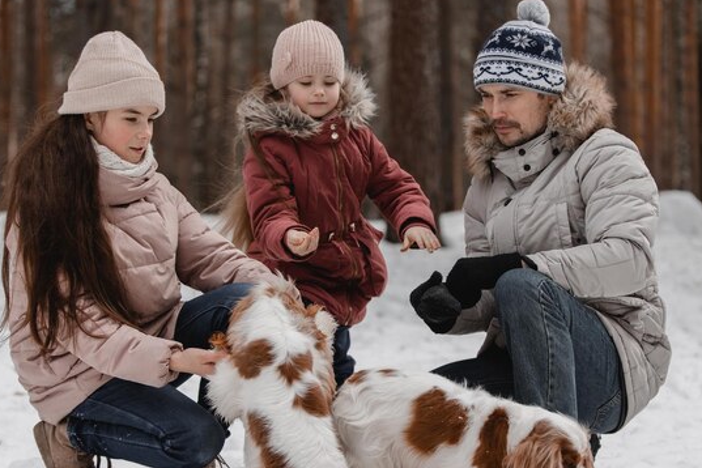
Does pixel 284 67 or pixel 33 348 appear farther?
pixel 284 67

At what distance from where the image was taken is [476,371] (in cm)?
365

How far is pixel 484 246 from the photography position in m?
3.91

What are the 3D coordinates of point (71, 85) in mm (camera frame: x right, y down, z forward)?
(-1005, -533, 3399)

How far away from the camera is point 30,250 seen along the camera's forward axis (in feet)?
10.6

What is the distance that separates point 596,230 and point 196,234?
1525 mm

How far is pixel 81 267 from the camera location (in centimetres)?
324

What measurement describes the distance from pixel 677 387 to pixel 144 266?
392 cm

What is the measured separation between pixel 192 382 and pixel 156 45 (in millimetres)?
14411

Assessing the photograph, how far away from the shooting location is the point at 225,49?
907 inches

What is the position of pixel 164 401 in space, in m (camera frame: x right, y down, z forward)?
(-0.66, 0.59, 3.31)

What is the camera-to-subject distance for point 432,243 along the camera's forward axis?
3652 mm

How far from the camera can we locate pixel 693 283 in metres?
9.24

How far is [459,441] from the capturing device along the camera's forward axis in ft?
9.34

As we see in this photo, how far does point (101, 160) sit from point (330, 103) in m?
1.05

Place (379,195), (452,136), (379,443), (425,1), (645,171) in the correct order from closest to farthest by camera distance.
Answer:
(379,443) → (645,171) → (379,195) → (425,1) → (452,136)

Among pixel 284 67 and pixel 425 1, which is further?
pixel 425 1

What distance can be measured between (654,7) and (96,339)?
58.9 feet

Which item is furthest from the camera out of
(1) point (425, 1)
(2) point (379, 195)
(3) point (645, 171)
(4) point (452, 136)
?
(4) point (452, 136)

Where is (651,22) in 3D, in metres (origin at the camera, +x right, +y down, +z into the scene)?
(6.10, -4.28, 18.95)

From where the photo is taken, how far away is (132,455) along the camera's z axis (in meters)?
3.30

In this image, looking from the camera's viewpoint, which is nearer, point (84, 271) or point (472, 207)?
point (84, 271)

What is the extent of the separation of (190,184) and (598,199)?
47.3ft
